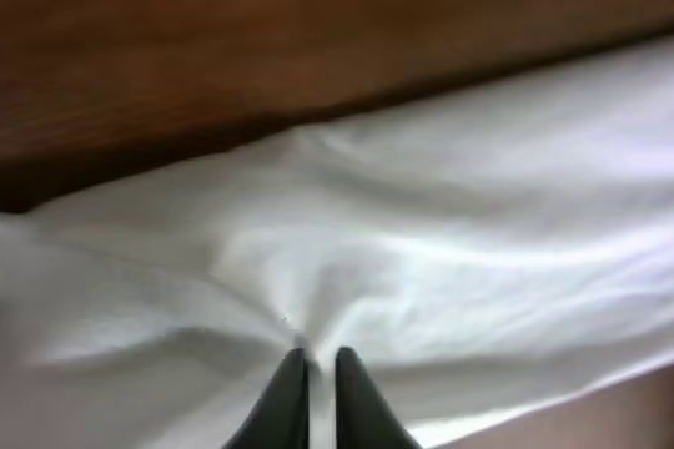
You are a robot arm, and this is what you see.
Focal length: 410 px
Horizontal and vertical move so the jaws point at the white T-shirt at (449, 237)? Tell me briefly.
Roughly 0.044 m to the right and 0.006 m up.
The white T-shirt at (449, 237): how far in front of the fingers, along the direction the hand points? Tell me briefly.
Around 0.055 m to go.
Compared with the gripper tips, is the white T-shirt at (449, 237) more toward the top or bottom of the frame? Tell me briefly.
The white T-shirt at (449, 237) is nearer the top of the frame than the gripper tips.
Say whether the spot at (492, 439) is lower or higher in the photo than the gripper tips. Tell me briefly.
In the photo, the spot at (492, 439) appears lower than the gripper tips.
